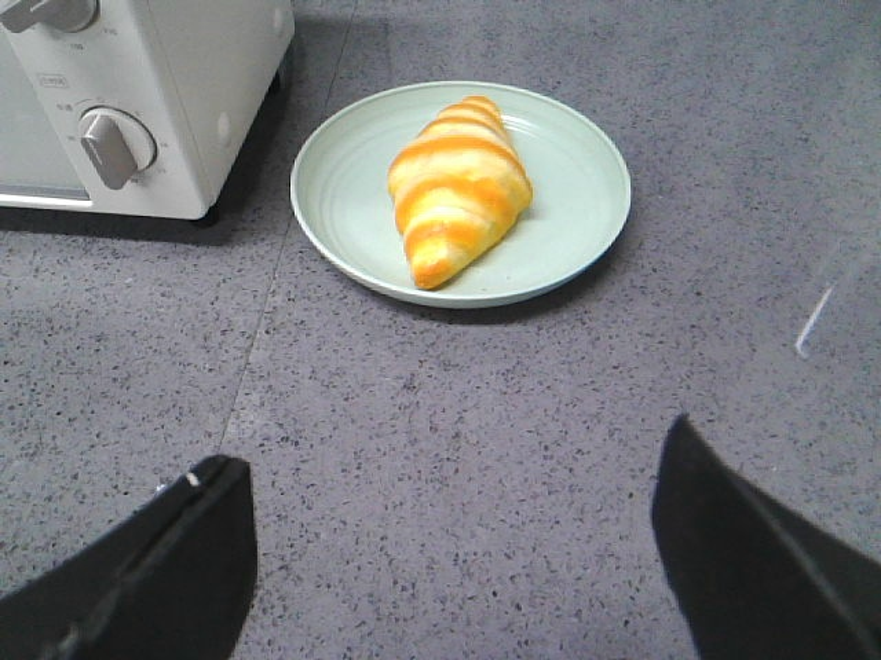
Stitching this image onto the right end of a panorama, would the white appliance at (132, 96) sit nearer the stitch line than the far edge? yes
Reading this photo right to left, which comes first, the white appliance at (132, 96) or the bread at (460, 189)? the bread
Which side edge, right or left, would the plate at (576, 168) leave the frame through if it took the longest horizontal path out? left
